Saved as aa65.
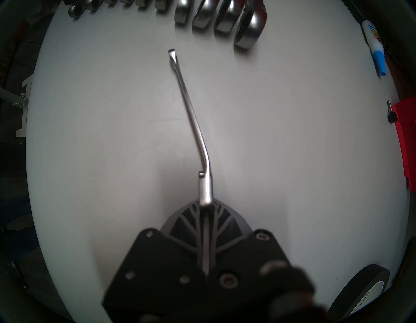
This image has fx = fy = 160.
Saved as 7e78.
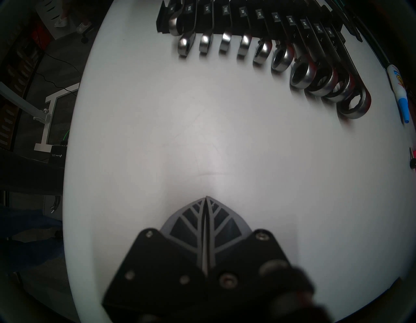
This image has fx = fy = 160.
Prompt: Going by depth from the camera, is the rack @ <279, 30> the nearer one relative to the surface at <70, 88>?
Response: Yes.

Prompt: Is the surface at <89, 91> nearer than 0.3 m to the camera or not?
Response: Yes.

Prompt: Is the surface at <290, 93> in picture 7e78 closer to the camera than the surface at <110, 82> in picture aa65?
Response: No.

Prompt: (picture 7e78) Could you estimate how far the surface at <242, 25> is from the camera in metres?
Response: 0.148 m.

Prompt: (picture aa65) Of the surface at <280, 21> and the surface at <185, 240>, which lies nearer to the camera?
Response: The surface at <185, 240>.

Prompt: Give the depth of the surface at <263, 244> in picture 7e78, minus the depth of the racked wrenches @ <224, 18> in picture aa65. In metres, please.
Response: -0.037 m.

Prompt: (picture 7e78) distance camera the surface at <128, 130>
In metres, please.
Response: 0.131 m.

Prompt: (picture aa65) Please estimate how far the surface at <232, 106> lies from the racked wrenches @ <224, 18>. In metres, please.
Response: 0.069 m.

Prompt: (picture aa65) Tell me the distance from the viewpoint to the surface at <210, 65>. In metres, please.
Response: 0.125 m.

